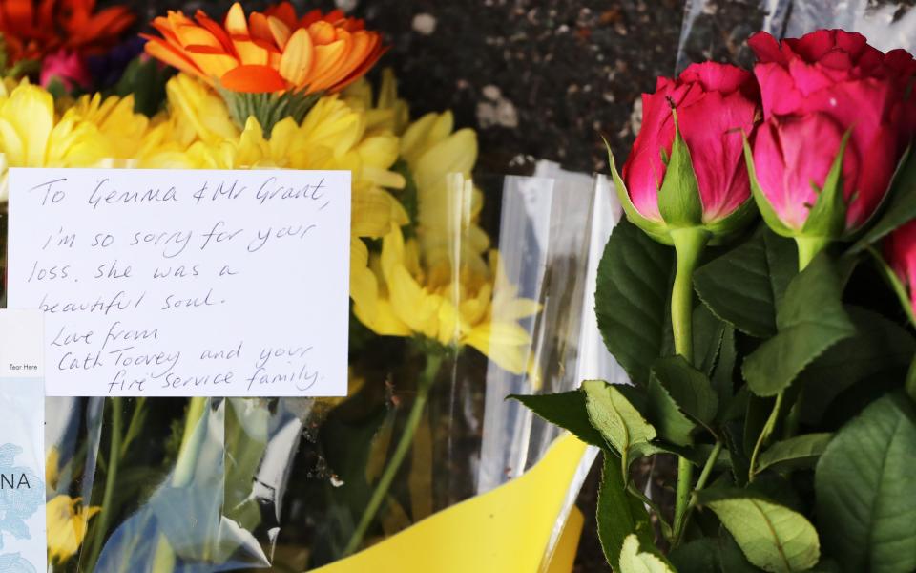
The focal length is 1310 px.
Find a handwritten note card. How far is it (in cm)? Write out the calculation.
Position in the image: (185, 278)
Edges: (10, 261), (345, 295)
Span in pixels = sqrt((345 - 10)^2 + (295 - 261)^2) = 337 px
True span: about 11.7 cm
Depth = focal length * true span / span in pixels = 1310 * 11.7 / 337 = 45.5 cm
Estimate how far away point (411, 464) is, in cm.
46.9
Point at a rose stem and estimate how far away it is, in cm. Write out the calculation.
Position in the image: (685, 340)
Edges: (679, 538), (685, 228)
Span in pixels = sqrt((685 - 679)^2 + (538 - 228)^2) = 310 px
True span: about 9.0 cm
Depth = focal length * true span / span in pixels = 1310 * 9.0 / 310 = 38.0 cm
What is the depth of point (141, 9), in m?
0.529
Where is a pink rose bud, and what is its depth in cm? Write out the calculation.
Position in the image: (703, 152)
Edges: (663, 240), (720, 64)
Span in pixels = sqrt((720 - 663)^2 + (240 - 64)^2) = 185 px
True span: about 5.2 cm
Depth = focal length * true span / span in pixels = 1310 * 5.2 / 185 = 36.8 cm
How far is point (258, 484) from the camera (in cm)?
46.0
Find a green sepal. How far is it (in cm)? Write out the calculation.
Position in the image: (680, 186)
Edges: (674, 110), (682, 226)
Span in pixels = sqrt((682 - 674)^2 + (226 - 110)^2) = 116 px
True span: about 3.2 cm
Depth = focal length * true span / span in pixels = 1310 * 3.2 / 116 = 36.1 cm
